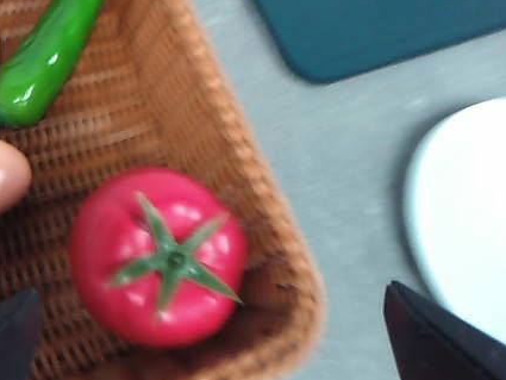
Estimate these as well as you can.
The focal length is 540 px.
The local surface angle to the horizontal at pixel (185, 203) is 15°.
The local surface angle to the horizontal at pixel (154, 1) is 70°.
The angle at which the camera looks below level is 66°.
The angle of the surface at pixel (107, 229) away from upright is 66°.
